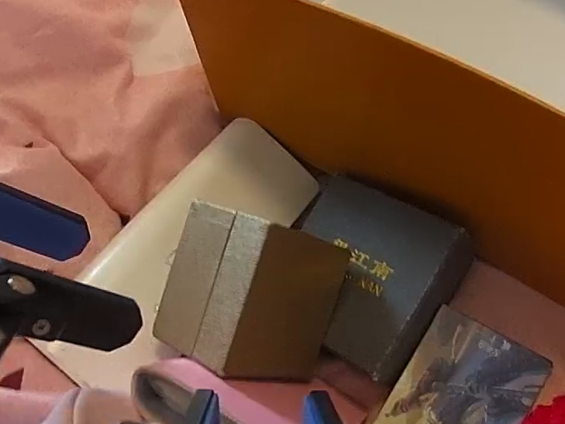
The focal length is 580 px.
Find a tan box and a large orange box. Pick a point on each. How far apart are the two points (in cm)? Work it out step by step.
Tan box: at (249, 310), depth ~ 21.1 cm
Large orange box: at (504, 178), depth ~ 20.5 cm
Offset in the image plane ~ 10.8 cm
Depth offset = 21.1 - 20.5 = 0.6 cm
Total distance = sqrt(offset in the image plane**2 + depth offset**2) = sqrt(10.8**2 + 0.6**2) = 10.8 cm
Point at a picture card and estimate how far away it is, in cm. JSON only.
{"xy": [473, 376], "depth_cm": 23.2}
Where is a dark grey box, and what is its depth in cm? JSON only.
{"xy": [387, 287], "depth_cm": 24.5}
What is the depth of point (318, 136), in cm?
26.9
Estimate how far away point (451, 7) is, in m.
0.340
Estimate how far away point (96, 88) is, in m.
0.298
